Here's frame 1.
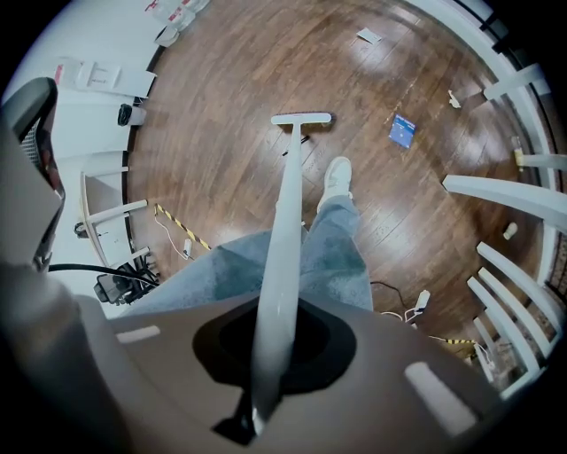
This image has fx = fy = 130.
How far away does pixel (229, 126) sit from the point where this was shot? approximately 59.8 centimetres
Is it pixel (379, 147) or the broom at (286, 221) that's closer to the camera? the broom at (286, 221)
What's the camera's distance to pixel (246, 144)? approximately 60.0 centimetres
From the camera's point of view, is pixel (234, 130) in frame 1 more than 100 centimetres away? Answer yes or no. no
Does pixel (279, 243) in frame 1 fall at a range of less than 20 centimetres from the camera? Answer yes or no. yes
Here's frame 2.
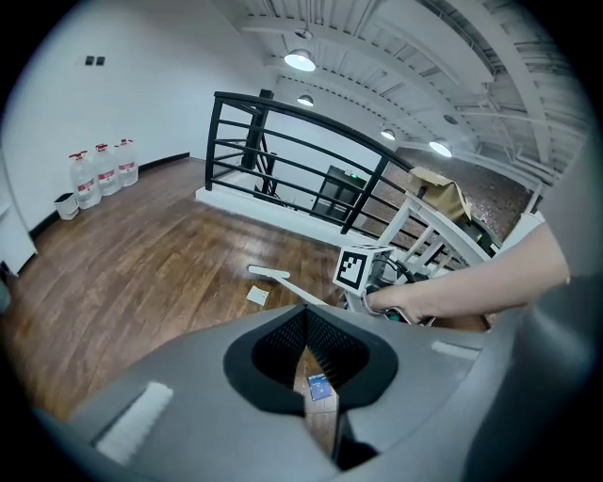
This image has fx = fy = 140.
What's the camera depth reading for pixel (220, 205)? approximately 122.5 centimetres
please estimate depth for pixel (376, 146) approximately 90.0 centimetres
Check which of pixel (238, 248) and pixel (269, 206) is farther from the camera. pixel (269, 206)
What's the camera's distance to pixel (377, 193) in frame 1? approximately 48.1 centimetres
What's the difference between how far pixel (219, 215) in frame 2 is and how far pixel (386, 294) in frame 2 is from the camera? approximately 96.5 centimetres
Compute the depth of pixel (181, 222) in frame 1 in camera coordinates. approximately 97.6 centimetres
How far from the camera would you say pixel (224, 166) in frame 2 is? approximately 107.7 centimetres
